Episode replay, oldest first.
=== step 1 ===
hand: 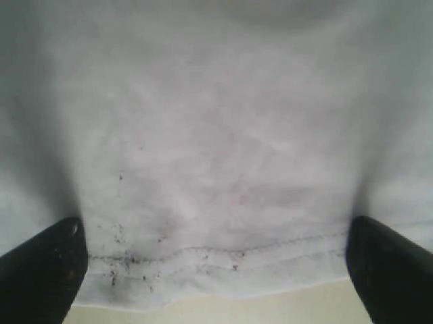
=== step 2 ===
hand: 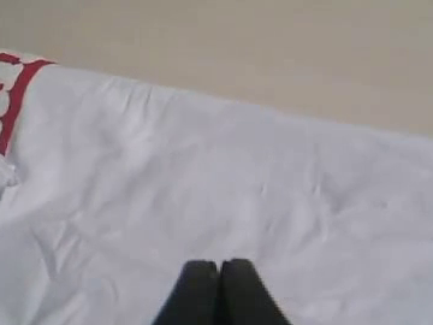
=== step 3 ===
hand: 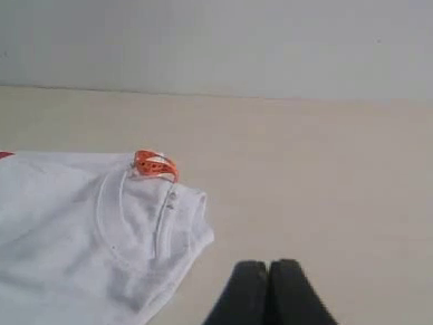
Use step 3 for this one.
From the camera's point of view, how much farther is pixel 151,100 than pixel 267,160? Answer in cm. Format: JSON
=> {"answer_cm": 12.9}
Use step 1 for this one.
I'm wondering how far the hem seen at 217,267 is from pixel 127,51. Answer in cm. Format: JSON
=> {"answer_cm": 8.3}
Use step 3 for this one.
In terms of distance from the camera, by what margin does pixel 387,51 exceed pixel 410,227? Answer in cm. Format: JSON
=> {"answer_cm": 18.2}
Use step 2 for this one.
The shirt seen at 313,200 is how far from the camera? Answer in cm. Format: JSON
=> {"answer_cm": 37.7}
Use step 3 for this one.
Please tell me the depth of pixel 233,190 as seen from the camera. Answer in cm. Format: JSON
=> {"answer_cm": 51.2}
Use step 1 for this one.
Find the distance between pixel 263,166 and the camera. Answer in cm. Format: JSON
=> {"answer_cm": 11.7}
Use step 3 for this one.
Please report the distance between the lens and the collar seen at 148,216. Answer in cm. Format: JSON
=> {"answer_cm": 47.9}
